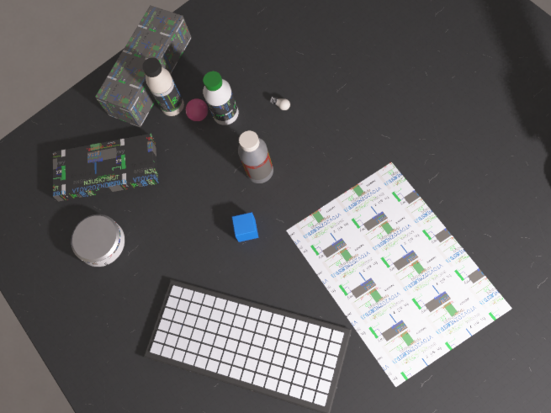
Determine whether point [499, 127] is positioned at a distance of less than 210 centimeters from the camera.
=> yep
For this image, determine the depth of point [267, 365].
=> 101.6 centimeters
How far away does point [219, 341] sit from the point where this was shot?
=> 103.7 centimeters
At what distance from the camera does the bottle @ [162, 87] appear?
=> 112.5 centimeters
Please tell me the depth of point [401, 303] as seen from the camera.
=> 104.1 centimeters
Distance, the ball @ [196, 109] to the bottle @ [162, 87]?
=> 7.4 centimeters
